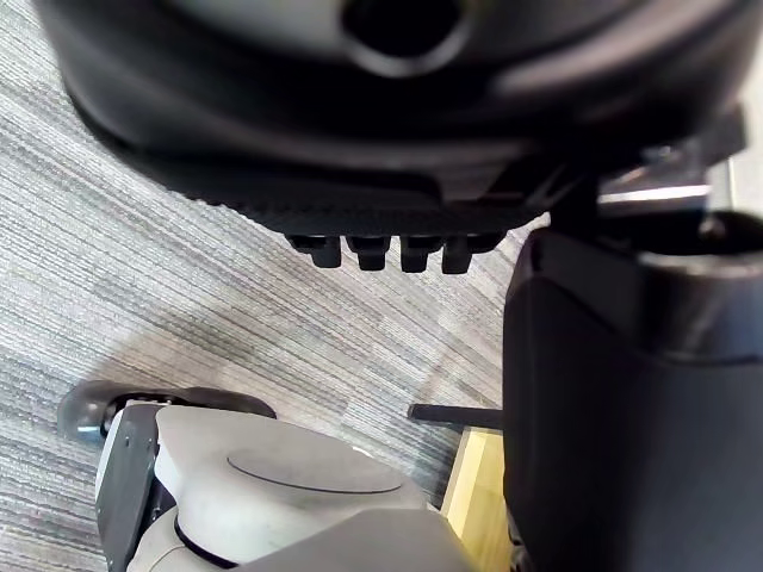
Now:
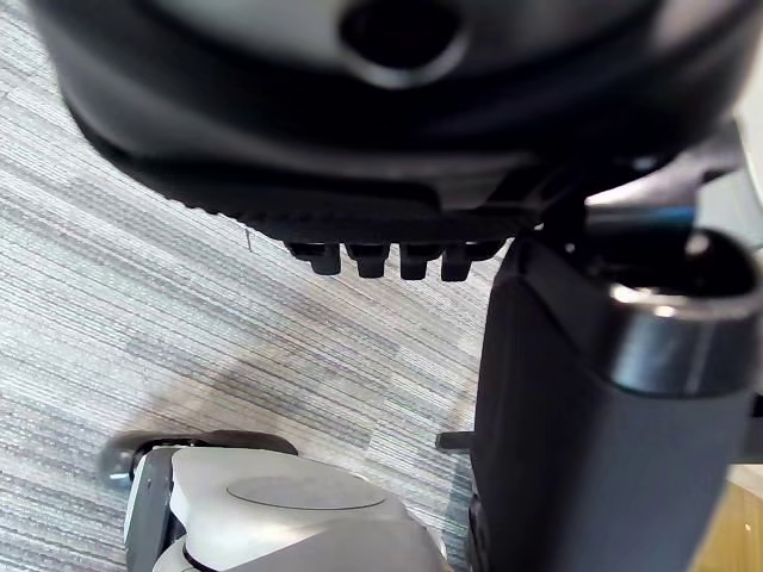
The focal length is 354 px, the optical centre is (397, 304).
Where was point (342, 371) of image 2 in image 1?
[325, 336]
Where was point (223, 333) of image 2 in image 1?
[203, 283]
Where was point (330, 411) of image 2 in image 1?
[311, 376]
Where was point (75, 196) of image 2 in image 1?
[36, 104]
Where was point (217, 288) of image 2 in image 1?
[198, 234]
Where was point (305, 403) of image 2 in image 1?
[286, 365]
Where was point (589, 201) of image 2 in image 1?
moved
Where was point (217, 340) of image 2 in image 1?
[196, 290]
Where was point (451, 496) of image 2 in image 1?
[416, 462]
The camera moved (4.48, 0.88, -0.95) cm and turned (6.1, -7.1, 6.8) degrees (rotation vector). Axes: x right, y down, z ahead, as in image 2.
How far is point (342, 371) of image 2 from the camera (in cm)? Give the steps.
Same point in image 1: (325, 336)
Lens distortion: small
Without the rotation = (325, 336) rotated by (-6.1, 7.1, -6.8) degrees = (375, 379)
Shift in x = 375 - 342 = 33 px
Pixels from centre = 375 - 397 = -22 px
Depth = (focal length * move right - pixels from centre * move ahead) / shift = (354 * 4.48 - (-22) * (-0.95)) / 33 = (1585.92 - 20.9) / 33 = 1565.02 / 33 = 47.4 cm
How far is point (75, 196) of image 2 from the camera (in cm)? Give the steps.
Same point in image 1: (36, 104)
Lens distortion: too large to triangulate
Depth by eye ~ 38.8 cm
